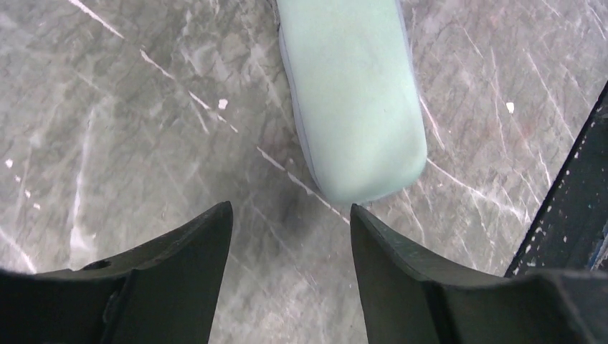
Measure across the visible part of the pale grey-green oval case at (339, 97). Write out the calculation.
Real span ≈ 7.2 cm
Edges: (293, 106), (416, 84)
Apparent span = √((416 − 293)² + (106 − 84)²) = 125 px
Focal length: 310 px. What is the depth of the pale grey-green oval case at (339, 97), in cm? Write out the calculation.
Depth = focal length × real span ÷ apparent span = 310 × 7.2 ÷ 125 = 17.9 cm
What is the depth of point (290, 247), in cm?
21.2
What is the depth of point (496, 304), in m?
0.042
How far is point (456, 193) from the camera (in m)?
0.247
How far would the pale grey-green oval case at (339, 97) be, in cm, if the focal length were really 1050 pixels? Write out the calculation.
Depth = focal length × real span ÷ apparent span = 1050 × 7.2 ÷ 125 = 60.5 cm
